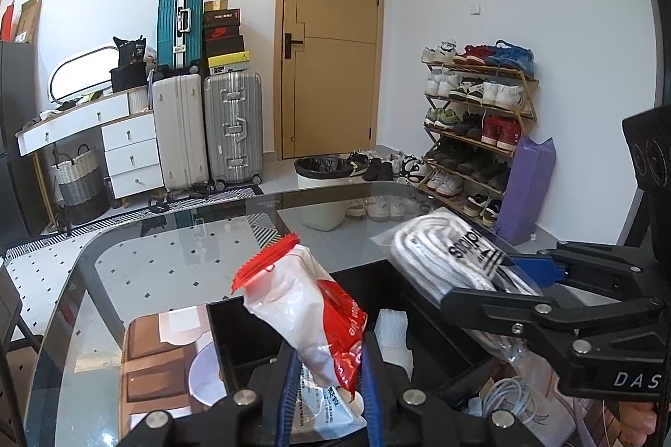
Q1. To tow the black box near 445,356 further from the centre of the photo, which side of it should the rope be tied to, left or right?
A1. right

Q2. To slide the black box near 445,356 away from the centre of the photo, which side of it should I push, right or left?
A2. left

